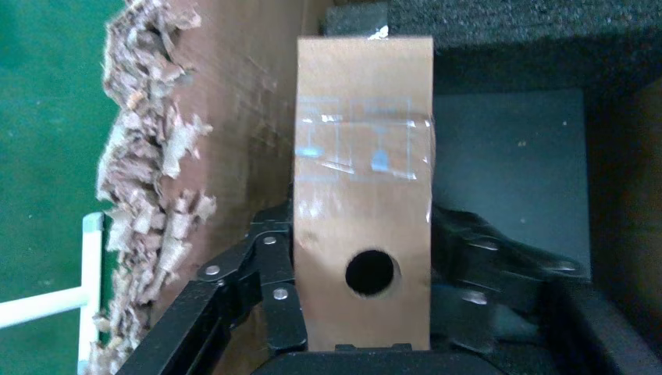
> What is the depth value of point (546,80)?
approx. 28.7 centimeters
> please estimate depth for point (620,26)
approx. 20.9 centimeters
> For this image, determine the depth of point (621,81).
approx. 28.2 centimeters
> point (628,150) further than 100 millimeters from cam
yes
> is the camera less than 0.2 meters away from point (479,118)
no
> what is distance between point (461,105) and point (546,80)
approx. 7.2 centimeters
